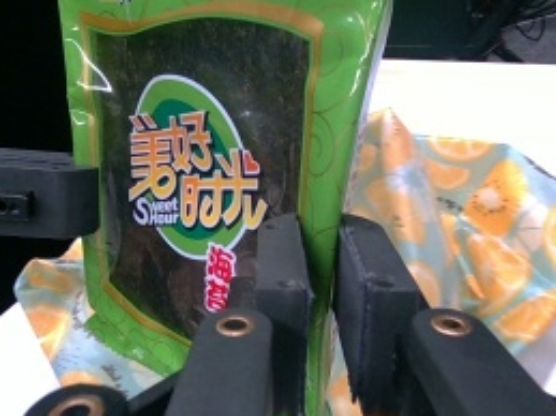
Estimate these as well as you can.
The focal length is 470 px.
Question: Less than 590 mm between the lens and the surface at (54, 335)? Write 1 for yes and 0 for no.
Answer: 1

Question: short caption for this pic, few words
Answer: Green snack packet beside black gripper fingers

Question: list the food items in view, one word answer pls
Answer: Seaweed

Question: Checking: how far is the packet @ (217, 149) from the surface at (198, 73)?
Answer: Around 19 mm.

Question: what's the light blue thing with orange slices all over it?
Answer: It's a crumpled piece of fruit-print material, maybe a cloth or bag.

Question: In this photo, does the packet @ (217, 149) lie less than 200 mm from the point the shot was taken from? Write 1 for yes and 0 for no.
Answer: 1

